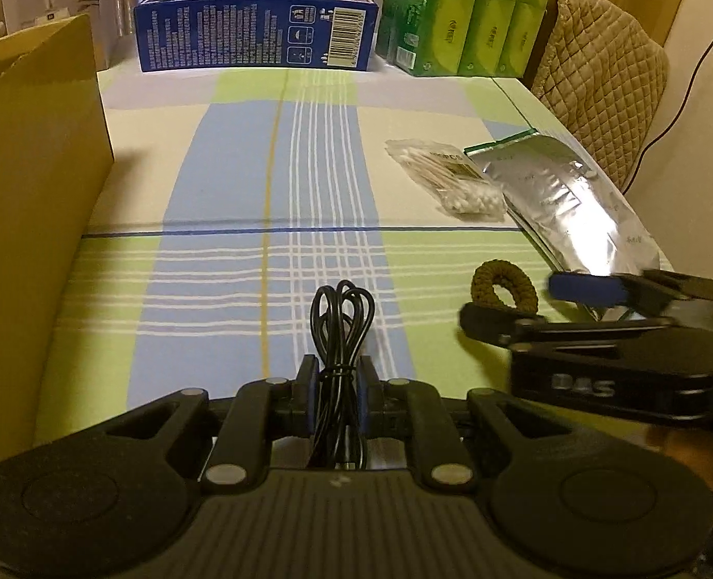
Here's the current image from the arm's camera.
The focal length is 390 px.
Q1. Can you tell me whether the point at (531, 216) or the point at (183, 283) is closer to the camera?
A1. the point at (183, 283)

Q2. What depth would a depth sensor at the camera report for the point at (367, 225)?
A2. approx. 0.257 metres

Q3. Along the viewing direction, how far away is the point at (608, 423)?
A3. approx. 0.190 metres

